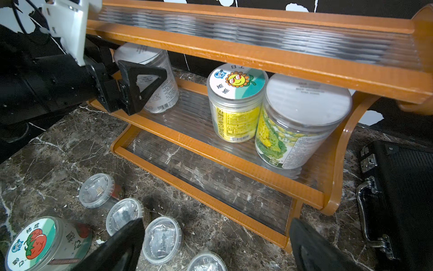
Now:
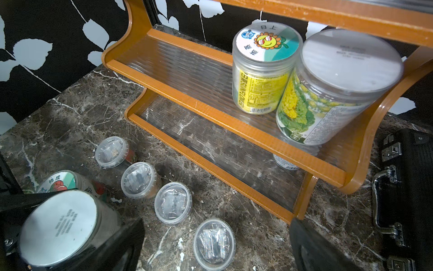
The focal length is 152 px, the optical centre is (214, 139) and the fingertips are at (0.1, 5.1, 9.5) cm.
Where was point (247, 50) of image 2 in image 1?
[220, 89]
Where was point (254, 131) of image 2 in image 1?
[236, 160]
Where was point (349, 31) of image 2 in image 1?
[299, 78]
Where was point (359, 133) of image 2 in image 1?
[332, 154]
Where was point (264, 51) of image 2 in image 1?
[234, 89]
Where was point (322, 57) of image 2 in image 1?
[283, 95]
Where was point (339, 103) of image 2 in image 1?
[303, 134]
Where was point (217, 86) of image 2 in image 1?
[202, 114]
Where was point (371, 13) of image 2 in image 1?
[312, 65]
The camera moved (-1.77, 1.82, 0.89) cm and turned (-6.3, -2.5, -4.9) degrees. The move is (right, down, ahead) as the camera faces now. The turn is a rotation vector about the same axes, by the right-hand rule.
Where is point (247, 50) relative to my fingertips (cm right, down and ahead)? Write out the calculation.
Same point in image 1: (220, 89)
Lens distortion: small, but non-square pixels can throw off triangulation
Depth by eye ≈ 18.1 cm
Right of the camera ≈ 4.0 cm
Down from the camera ≈ -9.8 cm
Offset = (right, down, depth) - fingertips = (4.0, -9.8, 18.1) - (0.1, 5.1, 9.5) = (3.9, -14.9, 8.6) cm
Is that point where the fingertips would close? no
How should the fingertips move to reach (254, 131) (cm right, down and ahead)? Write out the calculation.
Same point in image 1: (236, 160)
Lens distortion: small, but non-square pixels can throw off triangulation
Depth by eye ≈ 22.5 cm
Right of the camera ≈ 6.0 cm
Down from the camera ≈ -1.0 cm
Offset = (right, down, depth) - fingertips = (6.0, -1.0, 22.5) - (0.1, 5.1, 9.5) = (5.9, -6.1, 13.0) cm
Is that point where the fingertips would close? no
